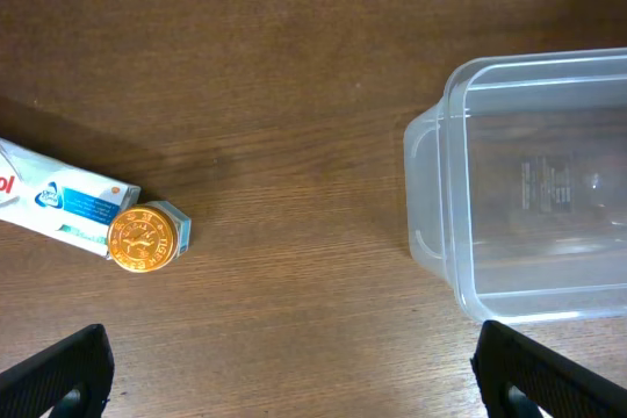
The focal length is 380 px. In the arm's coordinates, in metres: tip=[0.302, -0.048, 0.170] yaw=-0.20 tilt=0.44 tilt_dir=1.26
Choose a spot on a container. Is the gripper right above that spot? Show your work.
Container: at (537, 145)
Where the gripper would land: (283, 252)
Gap right in the image ≈ 0.192 m
Gap up in the image ≈ 0.083 m
Image right, in the arm's axes = (cos(yaw), sin(yaw)) = (cos(-0.20), sin(-0.20)) = (0.980, -0.199)
Image up, in the arm's axes = (-sin(yaw), cos(yaw)) = (0.199, 0.980)
Move = gap right * image right + gap up * image up = 0.192 * (0.980, -0.199) + 0.083 * (0.199, 0.980) = (0.205, 0.043) m
New position = tip + move = (0.302, -0.048) + (0.205, 0.043) = (0.507, -0.005) m
Length of the move = sqrt(0.205^2 + 0.043^2) = 0.209 m
Lined up (within 0.02 m)? 0.209 >= 0.02, so no
